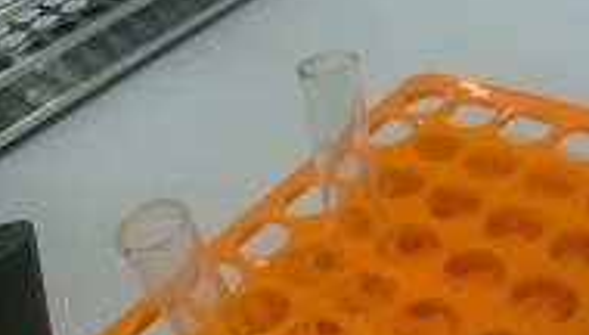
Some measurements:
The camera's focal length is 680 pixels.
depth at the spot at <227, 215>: 31.9 cm
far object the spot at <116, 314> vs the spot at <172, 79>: the spot at <172, 79>
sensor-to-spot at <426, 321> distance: 18.5 cm
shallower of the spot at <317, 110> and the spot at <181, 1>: the spot at <317, 110>
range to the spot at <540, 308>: 17.9 cm
